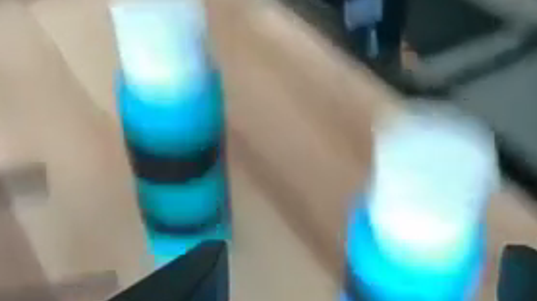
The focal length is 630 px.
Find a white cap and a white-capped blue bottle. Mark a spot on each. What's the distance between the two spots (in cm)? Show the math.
White cap: pixel (435, 153), depth ≈ 13.7 cm
White-capped blue bottle: pixel (418, 217), depth ≈ 13.8 cm
Offset in the image plane ≈ 1.4 cm
Depth offset = 13.8 - 13.7 = 0.1 cm
Straight-line distance = sqrt(offset in the image plane^2 + depth offset^2) = sqrt(1.4^2 + 0.1^2) = 1.4 cm
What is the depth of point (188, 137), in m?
0.191
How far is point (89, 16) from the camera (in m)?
0.367
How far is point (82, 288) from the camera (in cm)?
22.7
